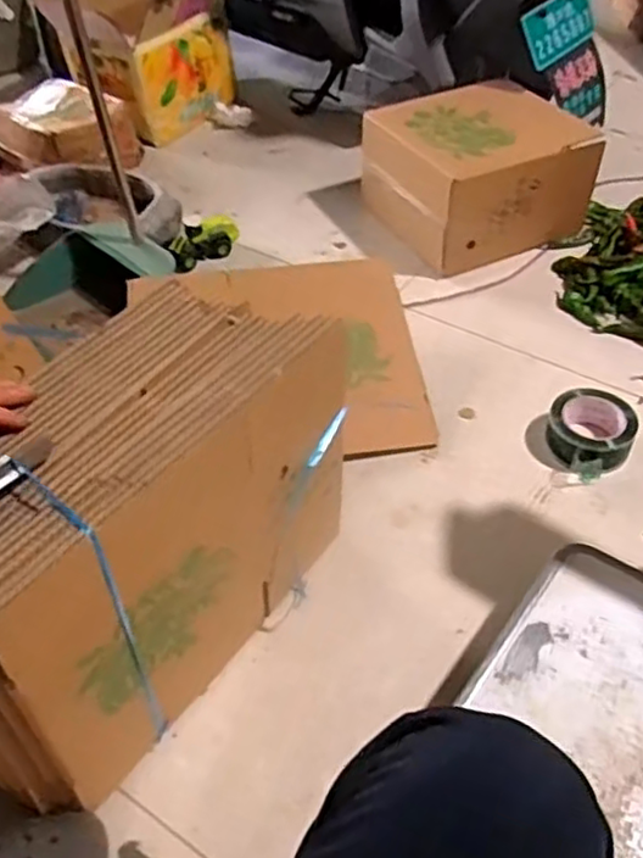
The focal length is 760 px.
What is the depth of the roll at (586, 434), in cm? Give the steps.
Edge pixels: (544, 430), (638, 430)
True size: about 12.8 cm
Apparent size = 638 - 544 = 94 px
Depth = focal length * true size / apparent size = 760 * 12.8 / 94 = 103.5 cm
